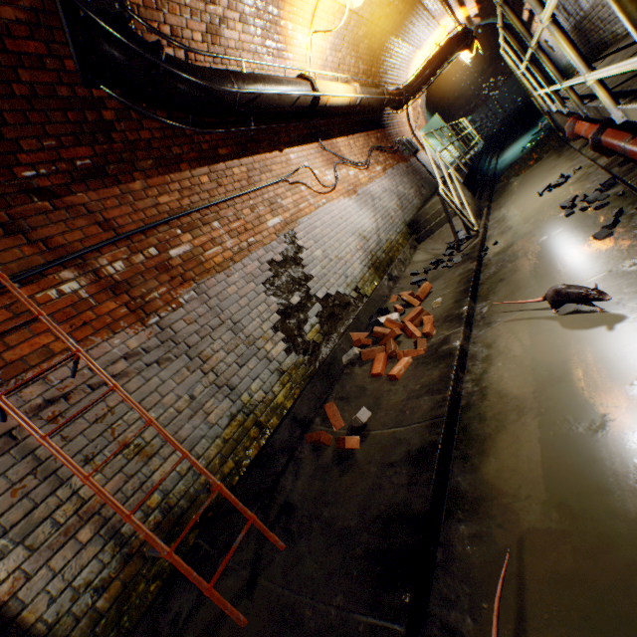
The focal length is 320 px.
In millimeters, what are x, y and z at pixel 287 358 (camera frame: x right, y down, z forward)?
(-351, 451, 3562)

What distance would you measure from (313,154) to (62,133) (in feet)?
14.0

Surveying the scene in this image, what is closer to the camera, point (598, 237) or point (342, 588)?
point (342, 588)

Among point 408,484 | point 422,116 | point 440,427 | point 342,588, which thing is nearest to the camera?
point 342,588

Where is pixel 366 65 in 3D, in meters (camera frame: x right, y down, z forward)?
(1.22, -6.41, 8.05)

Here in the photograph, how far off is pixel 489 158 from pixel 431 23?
5728 mm

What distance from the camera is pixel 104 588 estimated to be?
75.8 inches

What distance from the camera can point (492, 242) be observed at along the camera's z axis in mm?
5164

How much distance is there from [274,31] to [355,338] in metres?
4.76

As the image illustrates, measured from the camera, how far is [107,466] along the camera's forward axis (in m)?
2.20

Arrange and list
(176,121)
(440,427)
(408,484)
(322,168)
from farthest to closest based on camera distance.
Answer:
(322,168)
(176,121)
(440,427)
(408,484)

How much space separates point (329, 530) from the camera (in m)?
2.14

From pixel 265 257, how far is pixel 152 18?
2615 mm

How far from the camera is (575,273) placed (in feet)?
9.08

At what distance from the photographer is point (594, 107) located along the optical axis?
257cm

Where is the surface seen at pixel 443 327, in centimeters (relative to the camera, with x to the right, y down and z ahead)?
(139, 11, 355)

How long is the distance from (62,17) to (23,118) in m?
0.91

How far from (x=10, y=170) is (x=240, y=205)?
227cm

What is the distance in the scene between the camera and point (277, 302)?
390cm

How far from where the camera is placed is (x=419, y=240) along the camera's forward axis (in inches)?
283

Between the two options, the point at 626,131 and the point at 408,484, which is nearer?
the point at 408,484

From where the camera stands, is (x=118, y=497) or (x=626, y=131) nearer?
(x=118, y=497)

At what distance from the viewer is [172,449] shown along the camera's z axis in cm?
249
